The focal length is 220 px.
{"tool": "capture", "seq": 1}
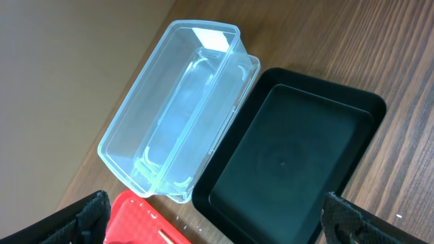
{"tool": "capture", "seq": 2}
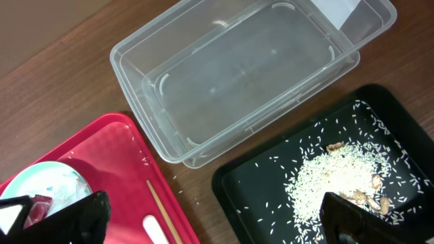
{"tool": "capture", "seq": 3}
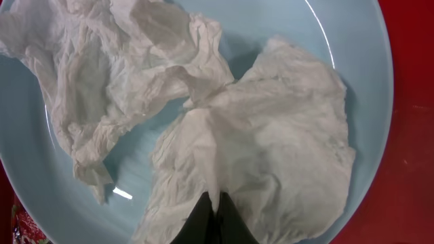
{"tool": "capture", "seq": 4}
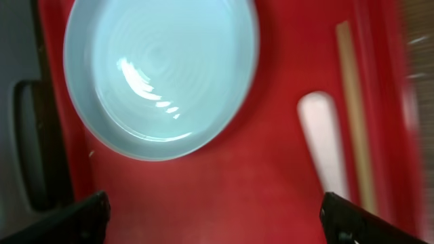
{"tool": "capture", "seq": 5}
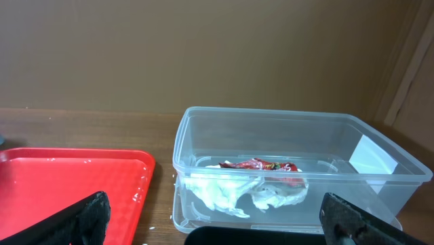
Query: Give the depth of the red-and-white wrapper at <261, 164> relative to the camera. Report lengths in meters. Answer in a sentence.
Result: The depth of the red-and-white wrapper at <261, 164> is 0.357 m.
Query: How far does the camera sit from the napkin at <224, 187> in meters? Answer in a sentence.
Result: The scene depth at the napkin at <224, 187> is 0.280 m.
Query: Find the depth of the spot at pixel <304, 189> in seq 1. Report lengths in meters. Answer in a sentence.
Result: The picture puts the spot at pixel <304, 189> in seq 1 at a depth of 0.319 m.
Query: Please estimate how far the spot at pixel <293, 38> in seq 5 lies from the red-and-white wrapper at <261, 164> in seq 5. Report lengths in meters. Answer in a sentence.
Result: The spot at pixel <293, 38> in seq 5 and the red-and-white wrapper at <261, 164> in seq 5 are 0.353 m apart.
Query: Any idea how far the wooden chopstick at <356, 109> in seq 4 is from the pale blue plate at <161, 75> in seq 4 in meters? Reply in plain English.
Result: Straight-line distance, the wooden chopstick at <356, 109> in seq 4 to the pale blue plate at <161, 75> in seq 4: 0.165 m.
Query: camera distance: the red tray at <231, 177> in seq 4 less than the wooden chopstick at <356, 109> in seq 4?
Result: nope
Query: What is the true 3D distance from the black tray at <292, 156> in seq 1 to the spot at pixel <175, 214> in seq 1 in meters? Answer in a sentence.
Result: The segment joining the black tray at <292, 156> in seq 1 and the spot at pixel <175, 214> in seq 1 has a length of 0.238 m.
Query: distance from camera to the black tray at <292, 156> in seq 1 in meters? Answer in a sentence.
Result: The distance between the lens and the black tray at <292, 156> in seq 1 is 0.344 m.
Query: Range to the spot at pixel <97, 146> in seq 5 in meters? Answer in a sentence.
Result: Relative to the camera, the spot at pixel <97, 146> in seq 5 sits at a depth of 0.457 m.
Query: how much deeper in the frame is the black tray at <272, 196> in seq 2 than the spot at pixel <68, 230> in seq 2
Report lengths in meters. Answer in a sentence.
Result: Depth-wise, the black tray at <272, 196> in seq 2 exceeds the spot at pixel <68, 230> in seq 2 by 0.248 m.
